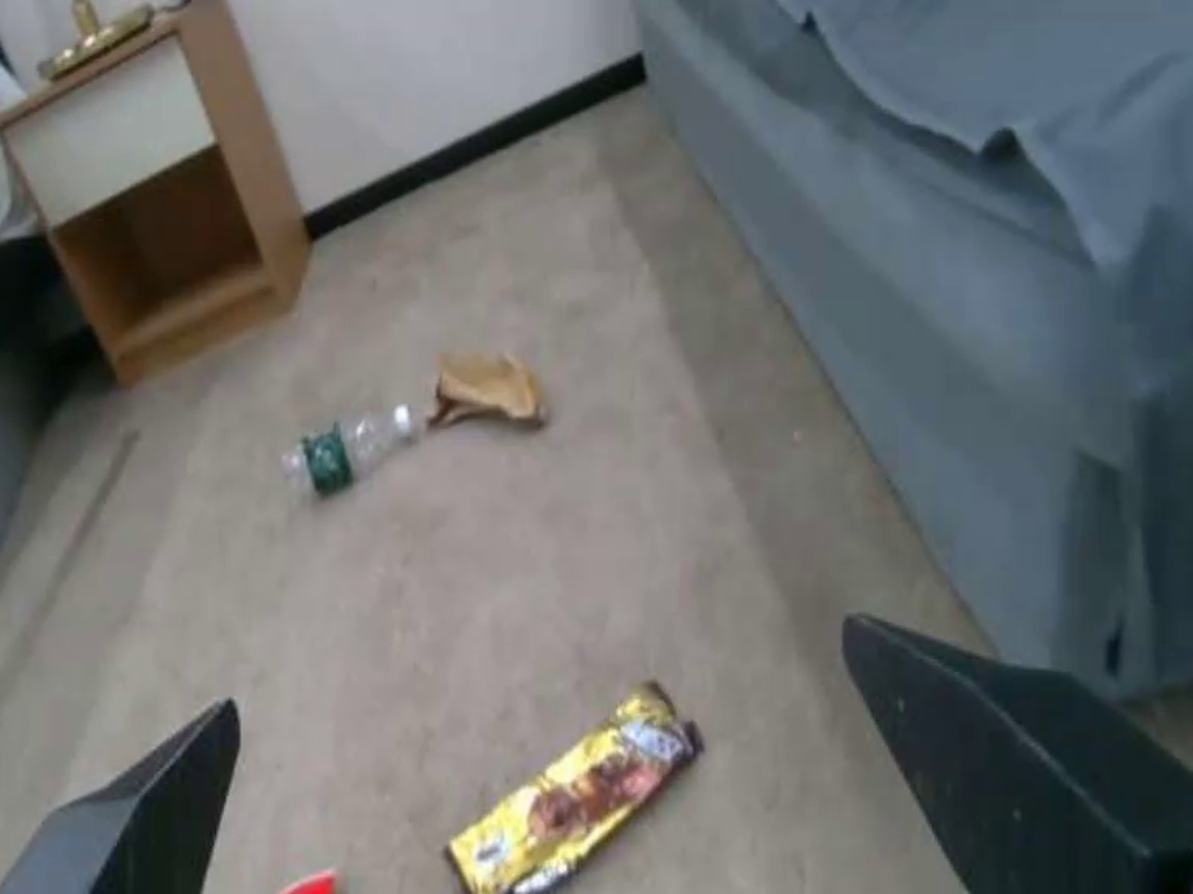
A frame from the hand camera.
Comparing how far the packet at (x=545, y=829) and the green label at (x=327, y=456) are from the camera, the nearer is the packet.
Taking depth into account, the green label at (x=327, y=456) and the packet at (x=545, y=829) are 55 centimetres apart.
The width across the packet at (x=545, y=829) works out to 7 centimetres.
